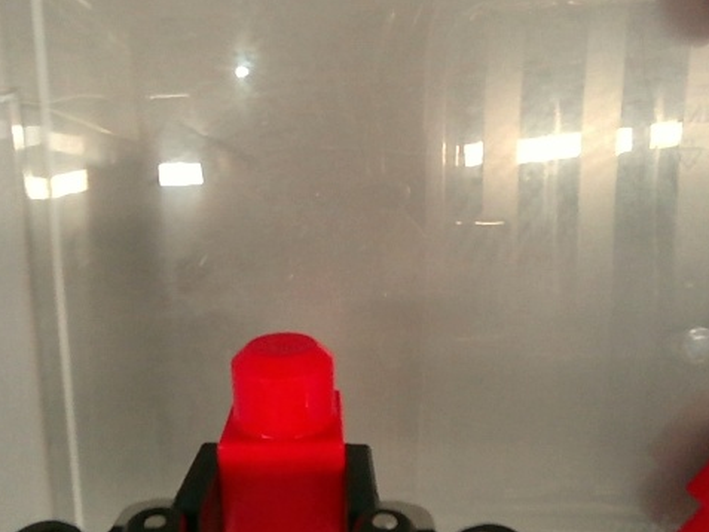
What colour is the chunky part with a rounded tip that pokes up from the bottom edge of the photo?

It is bright red.

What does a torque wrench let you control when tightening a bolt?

It lets you control how much turning force is applied to the bolt.

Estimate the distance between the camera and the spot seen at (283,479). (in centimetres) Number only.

13.7

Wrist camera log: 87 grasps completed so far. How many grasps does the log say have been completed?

The log says 87 grasps have been completed.

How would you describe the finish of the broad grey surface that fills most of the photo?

It is shiny and smooth, with bright reflections and faint scratches or smudges on it.

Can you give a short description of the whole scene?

The camera looks at a glossy, greyish surface that reflects several bright patches of light. Part of what is probably the gripper sticks up from the bottom edge, and little else can be made out clearly.

